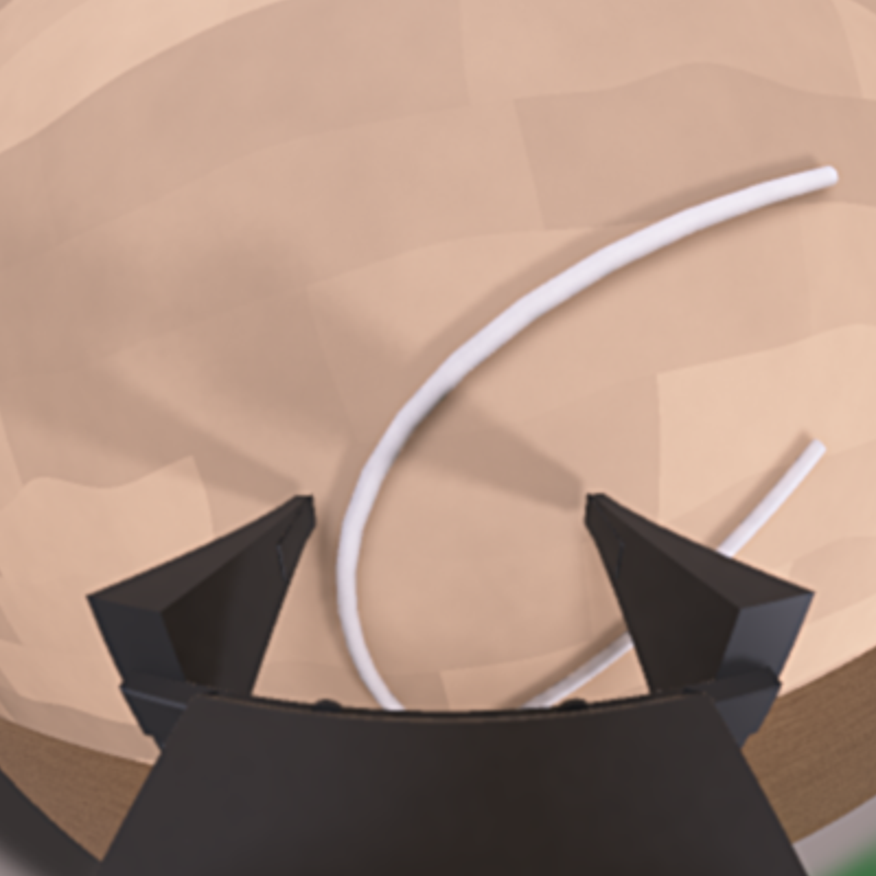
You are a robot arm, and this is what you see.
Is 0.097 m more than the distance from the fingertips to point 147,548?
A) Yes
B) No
B) No
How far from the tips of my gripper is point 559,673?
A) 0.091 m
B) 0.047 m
A) 0.091 m
